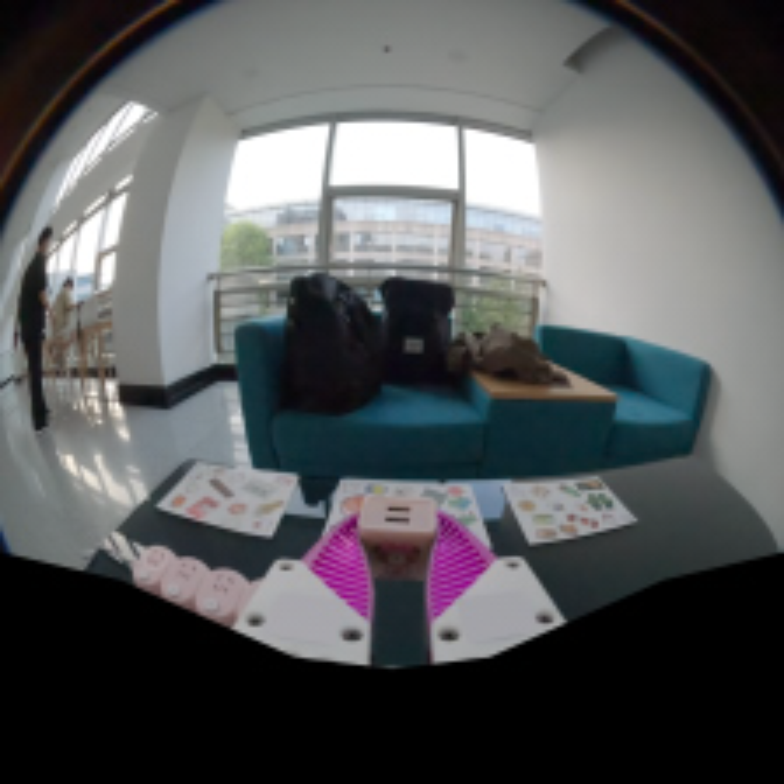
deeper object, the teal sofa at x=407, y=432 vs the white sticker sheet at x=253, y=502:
The teal sofa.
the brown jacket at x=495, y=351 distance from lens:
0.890 m.
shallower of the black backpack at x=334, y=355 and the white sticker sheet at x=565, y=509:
The white sticker sheet.
